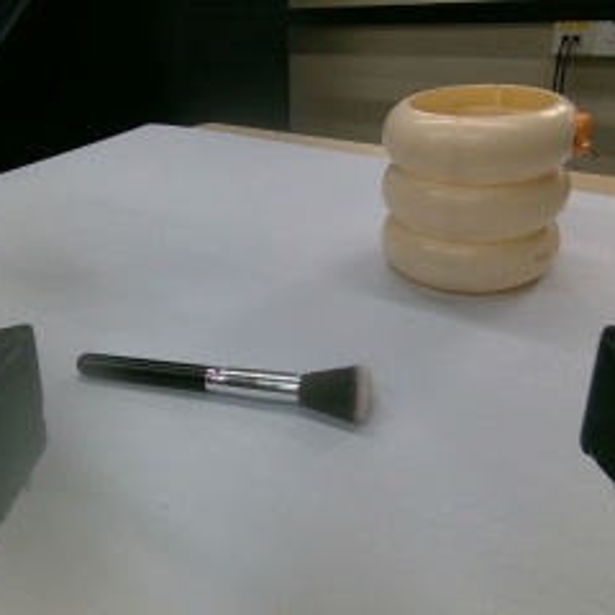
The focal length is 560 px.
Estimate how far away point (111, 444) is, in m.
0.244
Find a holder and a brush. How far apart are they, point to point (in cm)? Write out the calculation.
Holder: pixel (480, 188), depth ≈ 28.3 cm
Brush: pixel (226, 383), depth ≈ 25.9 cm
Gap across the image ≈ 16.0 cm
Depth gap = 28.3 - 25.9 = 2.4 cm
Total distance = √(gap across the image² + depth gap²) = √(16.0² + 2.4²) = 16.2 cm
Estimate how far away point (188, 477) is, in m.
0.224
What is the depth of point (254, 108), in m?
1.398
